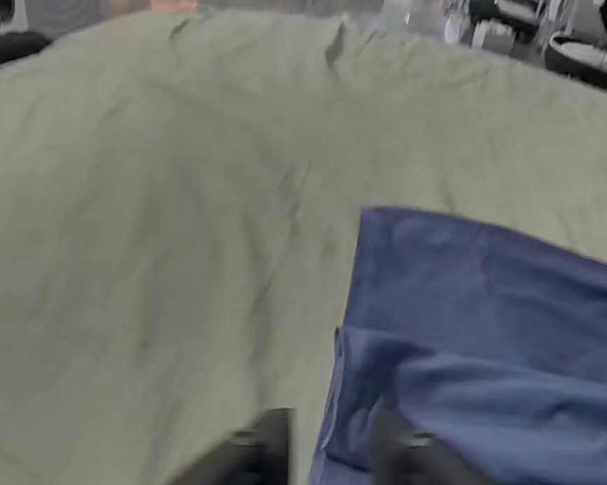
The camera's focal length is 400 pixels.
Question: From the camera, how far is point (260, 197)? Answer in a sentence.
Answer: In this image, the depth of point (260, 197) is roughly 32.9 cm.

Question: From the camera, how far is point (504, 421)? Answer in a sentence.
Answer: In this image, the depth of point (504, 421) is roughly 18.3 cm.

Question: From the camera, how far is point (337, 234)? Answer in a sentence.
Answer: In this image, the depth of point (337, 234) is roughly 30.1 cm.

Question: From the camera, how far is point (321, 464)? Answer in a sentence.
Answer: In this image, the depth of point (321, 464) is roughly 17.9 cm.

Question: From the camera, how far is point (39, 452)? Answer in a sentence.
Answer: In this image, the depth of point (39, 452) is roughly 16.7 cm.

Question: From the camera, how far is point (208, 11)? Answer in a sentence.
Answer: In this image, the depth of point (208, 11) is roughly 87.3 cm.

